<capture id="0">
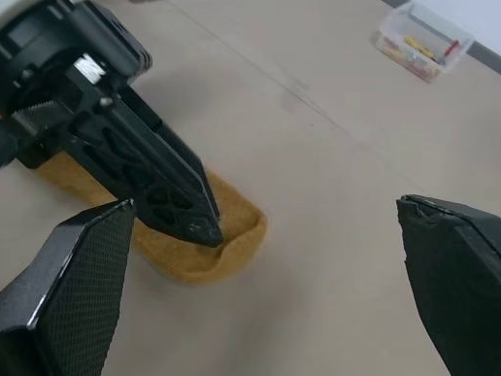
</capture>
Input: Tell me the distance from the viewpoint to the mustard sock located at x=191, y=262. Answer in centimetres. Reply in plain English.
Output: Close to 19.2 cm.
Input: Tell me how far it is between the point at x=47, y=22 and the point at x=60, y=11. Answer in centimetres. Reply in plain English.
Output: Looks like 0.6 cm.
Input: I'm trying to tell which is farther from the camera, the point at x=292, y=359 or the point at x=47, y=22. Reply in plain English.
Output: I think the point at x=292, y=359.
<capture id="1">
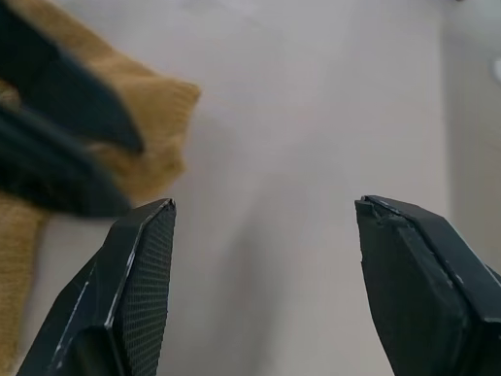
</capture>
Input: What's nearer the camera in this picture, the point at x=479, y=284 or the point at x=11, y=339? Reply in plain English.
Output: The point at x=479, y=284.
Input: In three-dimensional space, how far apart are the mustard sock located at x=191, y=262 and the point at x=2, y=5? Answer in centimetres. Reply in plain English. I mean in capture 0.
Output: Best guess: 13.3 cm.
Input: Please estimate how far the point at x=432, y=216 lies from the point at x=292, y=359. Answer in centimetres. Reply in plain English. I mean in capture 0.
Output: Close to 12.9 cm.
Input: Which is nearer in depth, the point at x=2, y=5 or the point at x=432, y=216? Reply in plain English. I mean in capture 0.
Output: The closer one is the point at x=432, y=216.
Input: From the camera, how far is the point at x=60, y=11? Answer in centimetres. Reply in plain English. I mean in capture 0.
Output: About 11.7 cm from the camera.
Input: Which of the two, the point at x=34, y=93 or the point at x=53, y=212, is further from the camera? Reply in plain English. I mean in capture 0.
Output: The point at x=53, y=212 sits farther back.
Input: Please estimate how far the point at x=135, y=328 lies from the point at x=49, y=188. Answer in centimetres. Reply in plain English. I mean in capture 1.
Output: 7.2 cm or so.
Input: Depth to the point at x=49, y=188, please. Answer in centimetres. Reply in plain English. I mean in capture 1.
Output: Around 11.8 cm.
